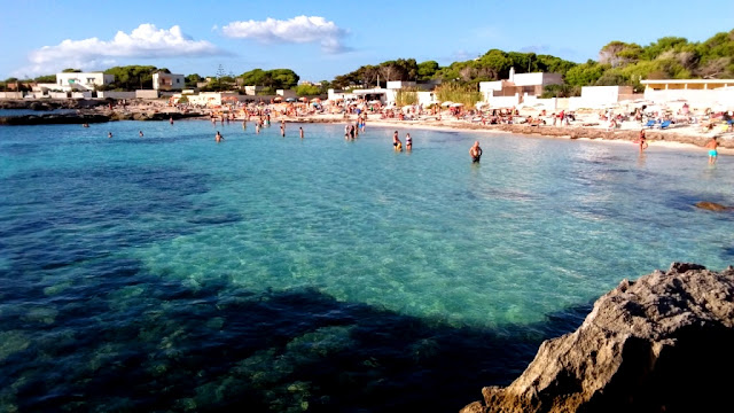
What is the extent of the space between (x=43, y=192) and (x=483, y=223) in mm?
18687

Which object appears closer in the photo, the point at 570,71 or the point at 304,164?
the point at 304,164

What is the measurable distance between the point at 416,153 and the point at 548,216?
1821cm

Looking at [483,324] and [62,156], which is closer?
[483,324]

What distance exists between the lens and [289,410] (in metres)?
6.40

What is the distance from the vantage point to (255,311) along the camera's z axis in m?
9.41

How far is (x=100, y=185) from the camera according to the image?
23.8 m

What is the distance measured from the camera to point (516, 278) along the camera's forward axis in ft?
36.3

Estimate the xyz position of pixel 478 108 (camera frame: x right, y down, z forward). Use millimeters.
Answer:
(13099, -11486, 59188)

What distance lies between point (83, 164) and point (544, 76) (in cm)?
5117

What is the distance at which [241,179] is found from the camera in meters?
24.7

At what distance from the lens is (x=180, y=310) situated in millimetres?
9438

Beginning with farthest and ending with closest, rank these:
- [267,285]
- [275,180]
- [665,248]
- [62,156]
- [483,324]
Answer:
[62,156], [275,180], [665,248], [267,285], [483,324]

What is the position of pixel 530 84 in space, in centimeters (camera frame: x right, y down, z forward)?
(2032, -1518, 6281)

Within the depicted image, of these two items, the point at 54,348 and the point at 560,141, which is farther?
the point at 560,141

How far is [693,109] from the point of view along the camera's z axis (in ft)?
137

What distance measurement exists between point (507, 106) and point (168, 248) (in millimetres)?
50825

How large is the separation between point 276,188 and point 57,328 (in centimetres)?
1383

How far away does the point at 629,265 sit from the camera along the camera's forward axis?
464 inches

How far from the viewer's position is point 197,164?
30.5m

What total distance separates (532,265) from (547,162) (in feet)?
59.9

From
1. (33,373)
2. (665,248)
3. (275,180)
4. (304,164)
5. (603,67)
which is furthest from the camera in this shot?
(603,67)

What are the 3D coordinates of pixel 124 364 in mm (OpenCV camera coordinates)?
(-3615, 2350, 7531)
